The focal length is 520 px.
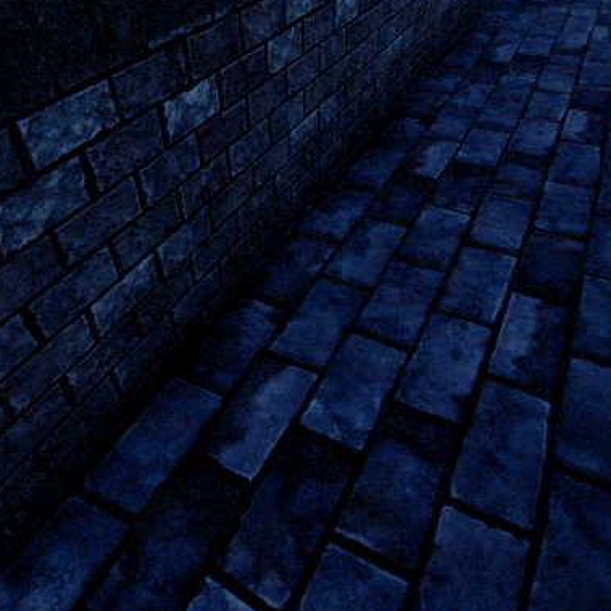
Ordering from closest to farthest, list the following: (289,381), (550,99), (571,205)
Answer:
(289,381) → (571,205) → (550,99)

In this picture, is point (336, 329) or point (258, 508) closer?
point (258, 508)

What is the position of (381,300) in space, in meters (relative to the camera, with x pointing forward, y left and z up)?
(2.31, -0.32, 0.03)

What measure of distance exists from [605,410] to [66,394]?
181cm

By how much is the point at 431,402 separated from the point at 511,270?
2.89ft

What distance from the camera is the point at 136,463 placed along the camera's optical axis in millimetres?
1744

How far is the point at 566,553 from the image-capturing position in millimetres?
1561

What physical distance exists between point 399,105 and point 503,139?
33.0 inches

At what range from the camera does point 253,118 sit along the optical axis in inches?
80.9

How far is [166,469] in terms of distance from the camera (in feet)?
5.68

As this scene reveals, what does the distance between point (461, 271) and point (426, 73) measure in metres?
2.57

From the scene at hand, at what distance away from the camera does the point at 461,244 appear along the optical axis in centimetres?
264

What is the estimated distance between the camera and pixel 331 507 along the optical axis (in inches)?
65.7

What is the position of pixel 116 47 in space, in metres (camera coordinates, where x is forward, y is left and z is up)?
(1.31, 0.51, 0.70)

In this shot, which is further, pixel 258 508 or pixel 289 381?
pixel 289 381

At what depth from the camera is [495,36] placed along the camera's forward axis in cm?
492

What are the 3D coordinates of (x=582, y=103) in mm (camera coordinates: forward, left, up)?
(3808, -1980, 1467)

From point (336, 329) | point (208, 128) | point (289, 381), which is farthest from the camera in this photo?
point (336, 329)

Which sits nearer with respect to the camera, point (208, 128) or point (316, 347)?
point (208, 128)

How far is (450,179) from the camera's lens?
308 cm

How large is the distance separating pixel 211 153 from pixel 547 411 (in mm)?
1507

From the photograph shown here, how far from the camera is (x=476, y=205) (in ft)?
9.44

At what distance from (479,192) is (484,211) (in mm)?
218
